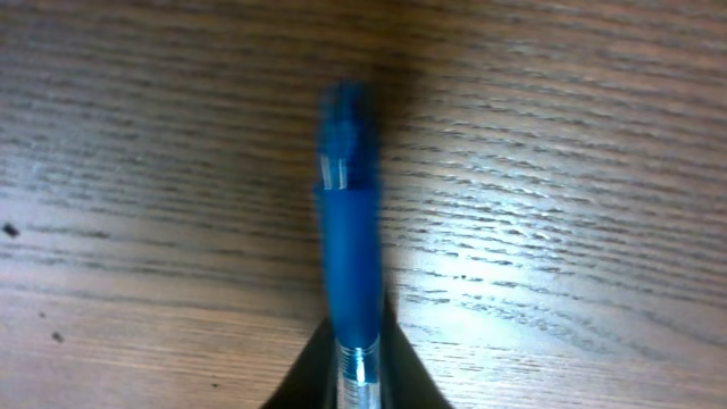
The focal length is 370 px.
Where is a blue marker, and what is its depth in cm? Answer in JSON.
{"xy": [349, 189], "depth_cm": 7.0}
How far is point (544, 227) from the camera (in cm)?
7.9
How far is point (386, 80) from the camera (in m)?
0.065
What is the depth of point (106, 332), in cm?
10.1
